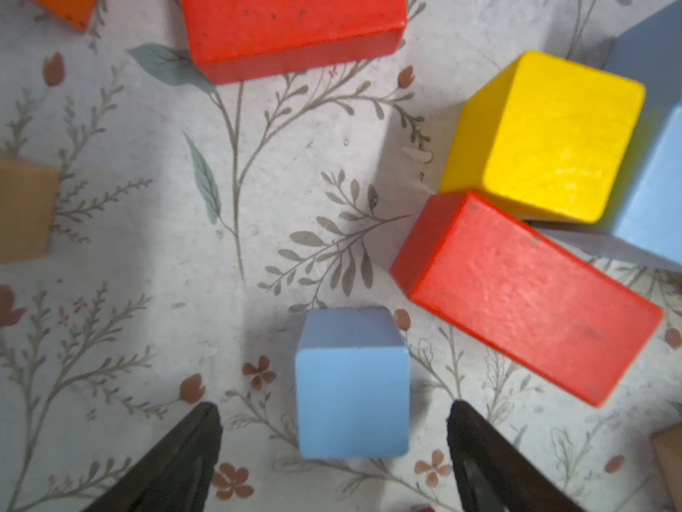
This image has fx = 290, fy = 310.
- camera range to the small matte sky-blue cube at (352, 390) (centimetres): 8
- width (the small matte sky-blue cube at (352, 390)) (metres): 0.03
